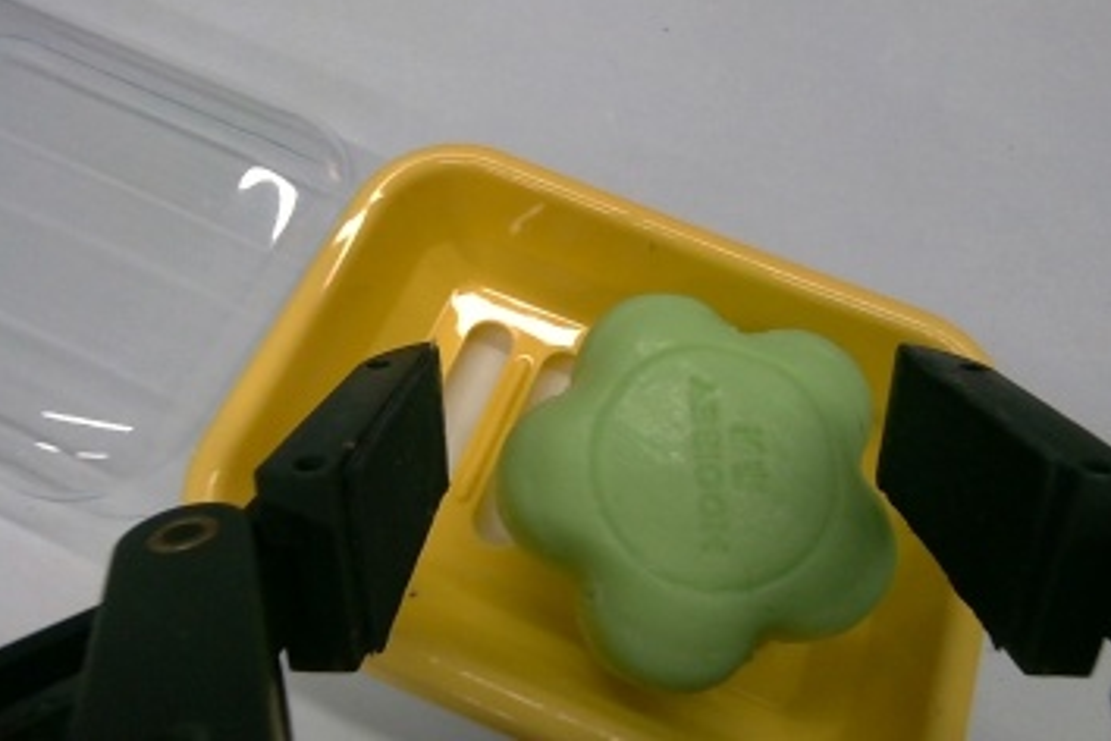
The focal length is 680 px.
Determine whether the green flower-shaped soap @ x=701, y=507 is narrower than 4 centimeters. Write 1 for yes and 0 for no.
0
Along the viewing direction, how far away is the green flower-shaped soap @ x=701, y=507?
10.1 centimeters
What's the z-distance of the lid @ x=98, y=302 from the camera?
15.5 centimeters
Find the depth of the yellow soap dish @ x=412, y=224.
13.6 centimeters
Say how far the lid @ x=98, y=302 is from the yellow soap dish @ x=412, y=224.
8.1 centimeters
